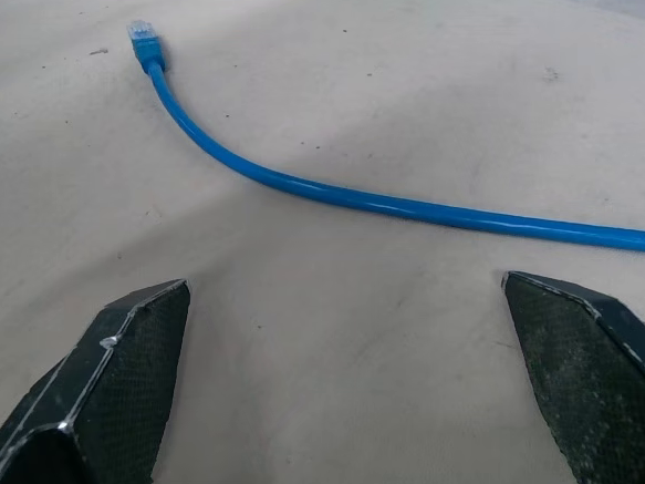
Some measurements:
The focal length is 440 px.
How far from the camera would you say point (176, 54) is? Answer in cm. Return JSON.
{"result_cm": 18.9}
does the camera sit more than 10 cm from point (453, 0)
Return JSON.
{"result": true}
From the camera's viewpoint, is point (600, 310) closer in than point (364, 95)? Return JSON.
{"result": true}
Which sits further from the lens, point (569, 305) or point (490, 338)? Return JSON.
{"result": "point (490, 338)"}
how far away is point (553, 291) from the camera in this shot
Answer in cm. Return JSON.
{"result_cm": 8.1}
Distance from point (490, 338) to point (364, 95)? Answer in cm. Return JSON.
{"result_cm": 9.8}
